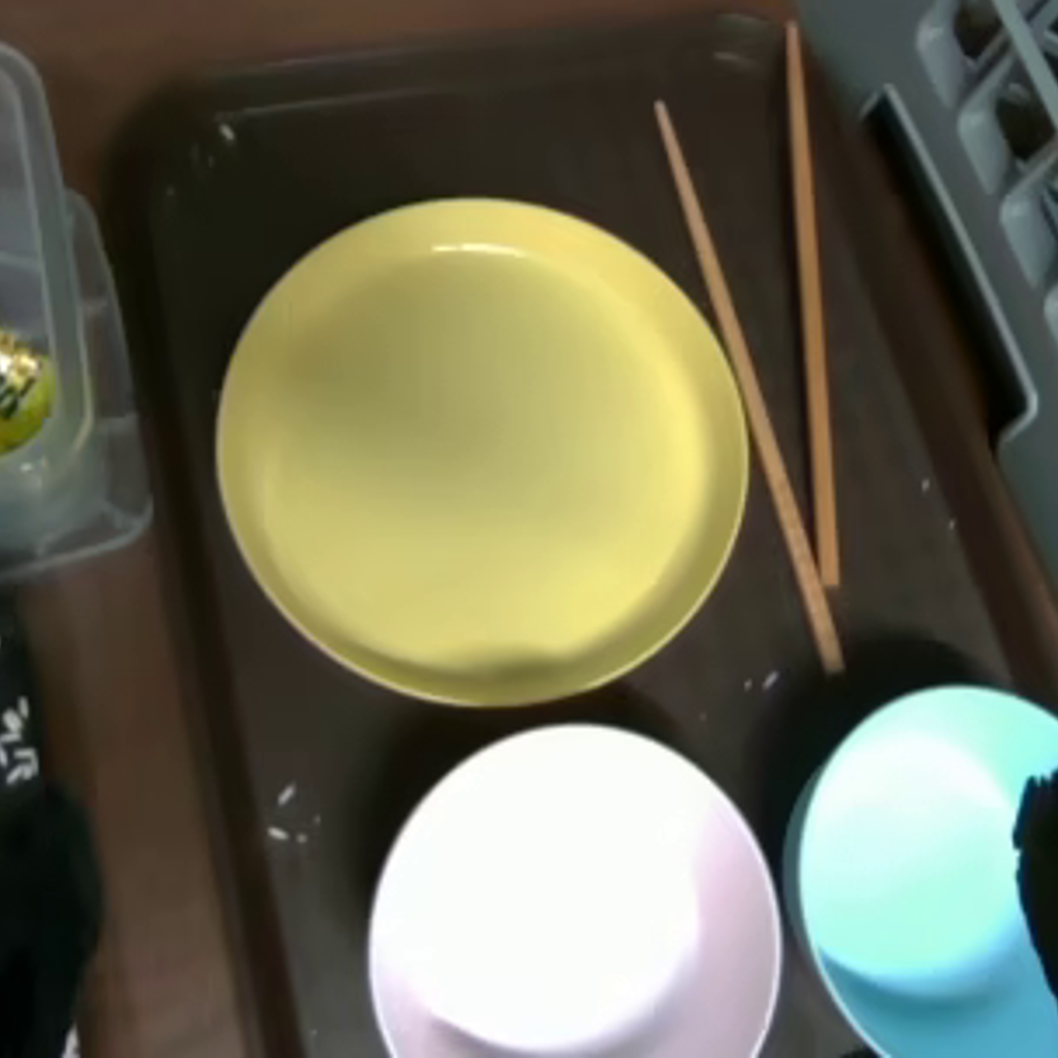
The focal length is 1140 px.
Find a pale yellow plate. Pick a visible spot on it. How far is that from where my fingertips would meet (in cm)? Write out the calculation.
Where the fingertips would meet: pixel (539, 834), depth ~ 9.5 cm
Pale yellow plate: pixel (478, 408), depth ~ 41.1 cm
Forward = object depth - fingertip depth = 41.1 - 9.5 = 31.6 cm
Right of the fingertips ~ -2.5 cm
Down from the fingertips ~ -4.3 cm
Total distance = sqrt(forward**2 + right**2 + down**2) = sqrt(31.6**2 + (-2.5)**2 + (-4.3)**2) = 32.0 cm
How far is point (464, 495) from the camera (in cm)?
40.0
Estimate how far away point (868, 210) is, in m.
0.460
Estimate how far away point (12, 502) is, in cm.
33.1
